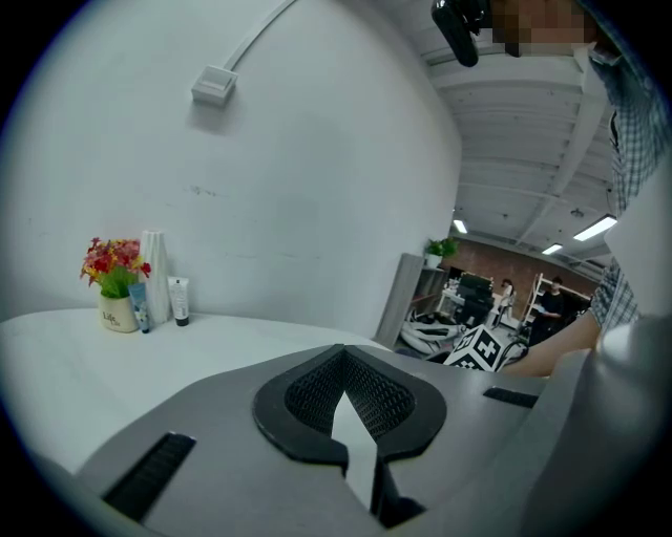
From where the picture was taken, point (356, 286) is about 752 millimeters away.
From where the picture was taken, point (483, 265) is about 3728 millimeters away.
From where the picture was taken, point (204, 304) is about 360 millimeters away.
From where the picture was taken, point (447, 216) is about 1415 millimeters away.
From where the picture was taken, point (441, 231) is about 1371 millimeters away.
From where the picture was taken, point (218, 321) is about 347 millimeters away.
